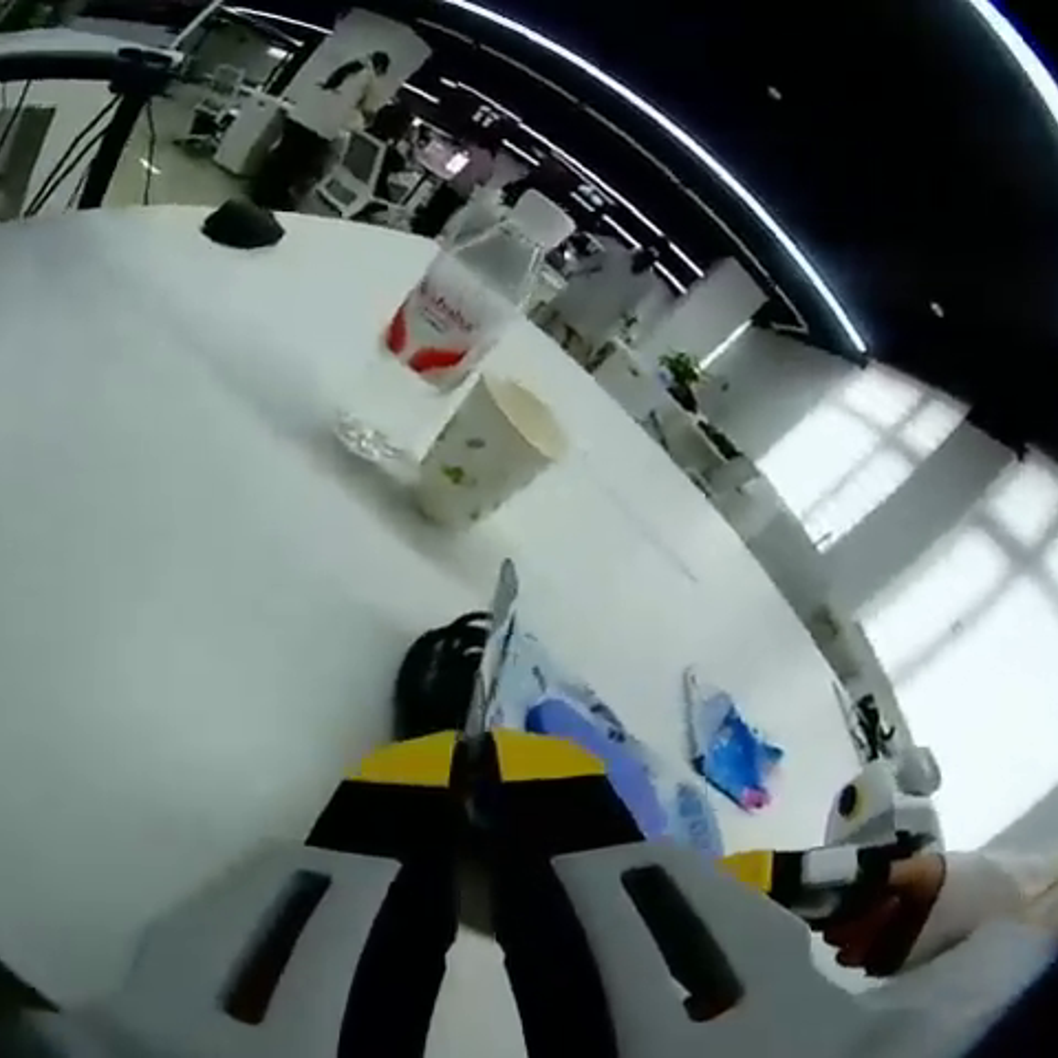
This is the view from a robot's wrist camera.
width of the paper cup in scene: 5.3 centimeters
the paper cup long side: 9.9 centimeters
